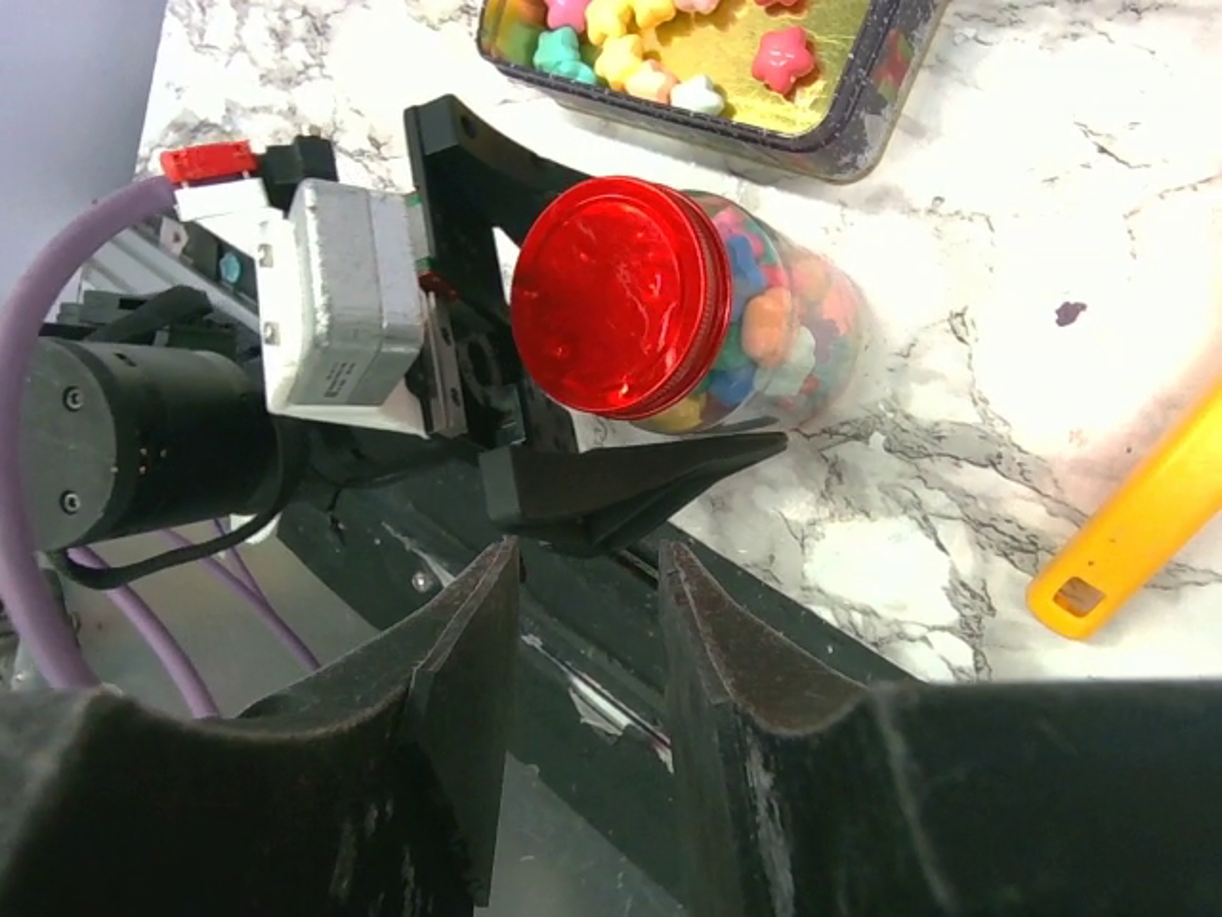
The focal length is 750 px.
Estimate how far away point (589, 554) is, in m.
0.270
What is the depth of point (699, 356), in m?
0.185
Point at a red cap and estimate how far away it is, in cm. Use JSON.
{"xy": [621, 277], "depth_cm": 19.0}
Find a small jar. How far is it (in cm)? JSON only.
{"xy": [669, 314], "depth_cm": 18.2}
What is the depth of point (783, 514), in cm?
30.6
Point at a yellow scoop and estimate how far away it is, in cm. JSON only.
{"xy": [1169, 497], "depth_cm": 20.8}
